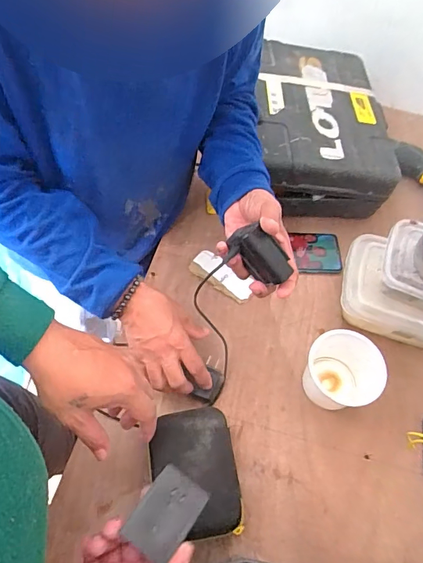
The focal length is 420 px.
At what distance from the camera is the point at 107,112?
0.459 meters

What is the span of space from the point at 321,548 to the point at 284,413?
0.518 ft

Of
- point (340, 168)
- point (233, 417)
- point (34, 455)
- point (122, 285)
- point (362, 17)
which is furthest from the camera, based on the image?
point (362, 17)

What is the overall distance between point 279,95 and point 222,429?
526 millimetres

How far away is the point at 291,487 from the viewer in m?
0.529

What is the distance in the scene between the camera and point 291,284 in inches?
18.97

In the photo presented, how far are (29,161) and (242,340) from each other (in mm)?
364

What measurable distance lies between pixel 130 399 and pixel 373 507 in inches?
13.64

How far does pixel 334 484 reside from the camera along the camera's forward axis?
53.4 centimetres

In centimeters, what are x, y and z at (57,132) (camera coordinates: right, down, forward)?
(-16.6, -16.1, 45.3)

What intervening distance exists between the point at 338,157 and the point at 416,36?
1.107 ft

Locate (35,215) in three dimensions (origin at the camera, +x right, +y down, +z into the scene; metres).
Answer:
(-0.202, -0.076, 0.482)

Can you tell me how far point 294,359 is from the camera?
2.009 feet

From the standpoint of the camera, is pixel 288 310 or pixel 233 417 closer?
pixel 233 417

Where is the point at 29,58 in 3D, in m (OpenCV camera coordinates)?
(-0.168, -0.205, 0.388)

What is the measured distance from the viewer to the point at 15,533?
0.261m

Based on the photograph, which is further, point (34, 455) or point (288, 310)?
point (288, 310)

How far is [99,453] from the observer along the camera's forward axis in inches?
16.51

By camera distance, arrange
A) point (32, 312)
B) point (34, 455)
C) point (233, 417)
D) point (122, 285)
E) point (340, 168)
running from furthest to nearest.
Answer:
1. point (340, 168)
2. point (233, 417)
3. point (122, 285)
4. point (32, 312)
5. point (34, 455)

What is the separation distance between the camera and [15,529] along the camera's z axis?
0.859ft

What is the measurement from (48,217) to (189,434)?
0.990ft

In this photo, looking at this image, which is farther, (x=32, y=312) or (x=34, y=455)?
(x=32, y=312)

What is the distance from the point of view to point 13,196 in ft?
1.548
